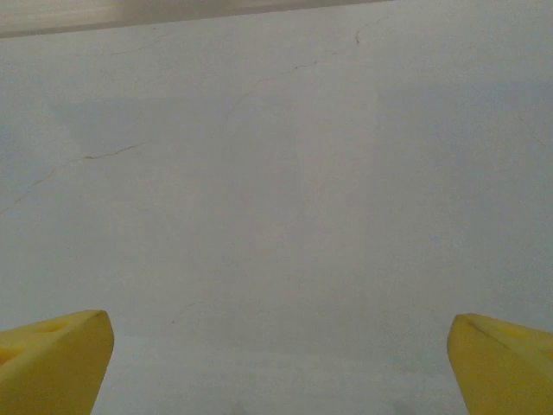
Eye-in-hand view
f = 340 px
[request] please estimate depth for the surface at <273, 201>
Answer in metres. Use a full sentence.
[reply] Measured from the camera, the surface at <273, 201> is 0.208m away.
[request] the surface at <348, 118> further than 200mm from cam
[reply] yes
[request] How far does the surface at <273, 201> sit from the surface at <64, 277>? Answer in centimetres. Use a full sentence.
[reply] The distance from the surface at <64, 277> to the surface at <273, 201> is 13.0cm.
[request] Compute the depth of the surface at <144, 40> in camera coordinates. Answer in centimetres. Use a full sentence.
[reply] Relative to the camera, the surface at <144, 40> sits at a depth of 37.6cm.
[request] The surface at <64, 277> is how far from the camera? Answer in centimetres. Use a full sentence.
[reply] The surface at <64, 277> has a depth from the camera of 19.6cm.
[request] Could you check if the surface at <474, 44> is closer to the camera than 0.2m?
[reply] no
